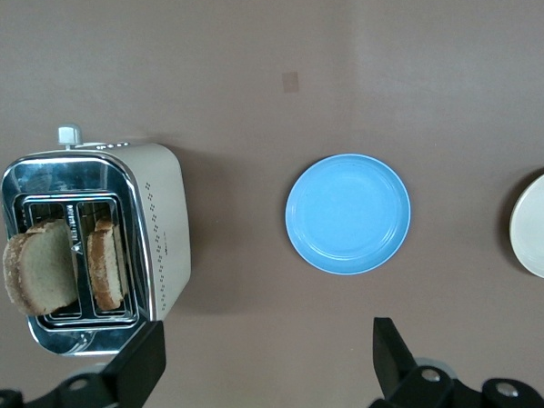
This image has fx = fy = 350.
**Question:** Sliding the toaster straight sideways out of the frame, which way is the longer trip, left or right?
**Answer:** right

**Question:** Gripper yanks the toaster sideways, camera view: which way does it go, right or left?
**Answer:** right

